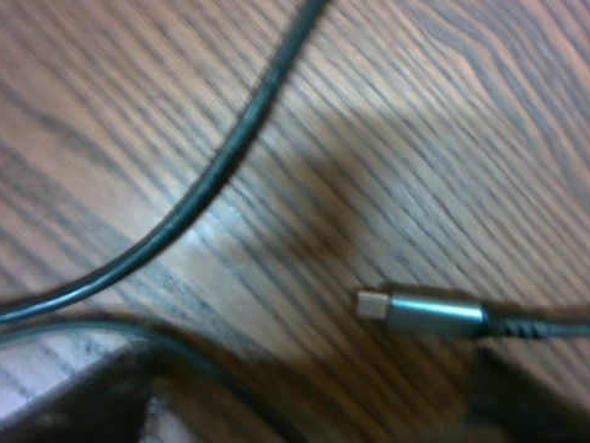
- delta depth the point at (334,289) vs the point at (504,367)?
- Roughly 0.021 m.
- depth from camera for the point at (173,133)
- Close to 0.100 m.
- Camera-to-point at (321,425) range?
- Close to 0.101 m.
